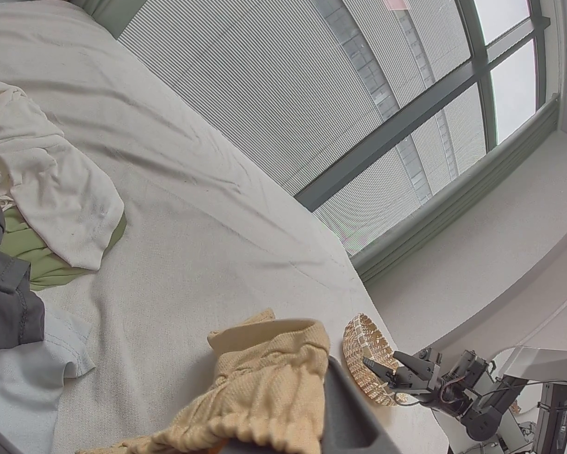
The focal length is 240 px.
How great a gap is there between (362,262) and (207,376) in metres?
1.755

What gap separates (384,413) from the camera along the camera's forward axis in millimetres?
506

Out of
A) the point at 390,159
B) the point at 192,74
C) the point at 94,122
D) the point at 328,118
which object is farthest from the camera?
the point at 390,159

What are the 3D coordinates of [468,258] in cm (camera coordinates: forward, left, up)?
(164.9, -153.0, -25.8)

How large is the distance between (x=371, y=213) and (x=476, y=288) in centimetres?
107.1

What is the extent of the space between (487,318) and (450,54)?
2258mm

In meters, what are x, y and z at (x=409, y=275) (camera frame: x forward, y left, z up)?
(1.908, -1.103, -0.425)

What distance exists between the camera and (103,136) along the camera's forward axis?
1.220ft

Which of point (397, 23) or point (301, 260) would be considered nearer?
point (301, 260)

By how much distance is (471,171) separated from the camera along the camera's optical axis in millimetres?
1569

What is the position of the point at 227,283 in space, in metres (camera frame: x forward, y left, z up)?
(0.430, 0.102, -0.102)

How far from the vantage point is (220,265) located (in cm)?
44.5

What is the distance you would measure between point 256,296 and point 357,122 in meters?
1.256

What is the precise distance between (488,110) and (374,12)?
1.264 metres

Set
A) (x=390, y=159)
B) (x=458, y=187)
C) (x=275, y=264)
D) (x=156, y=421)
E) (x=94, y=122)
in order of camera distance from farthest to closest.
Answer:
(x=458, y=187) → (x=390, y=159) → (x=275, y=264) → (x=94, y=122) → (x=156, y=421)

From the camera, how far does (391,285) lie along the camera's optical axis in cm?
196.6

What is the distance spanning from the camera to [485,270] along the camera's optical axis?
1523 mm

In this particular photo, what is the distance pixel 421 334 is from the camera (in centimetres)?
165.7

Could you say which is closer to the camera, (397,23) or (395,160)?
(397,23)

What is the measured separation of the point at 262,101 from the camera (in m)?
1.116

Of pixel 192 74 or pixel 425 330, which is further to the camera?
pixel 425 330

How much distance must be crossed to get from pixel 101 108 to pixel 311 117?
3.463ft

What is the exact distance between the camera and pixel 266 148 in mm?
1289
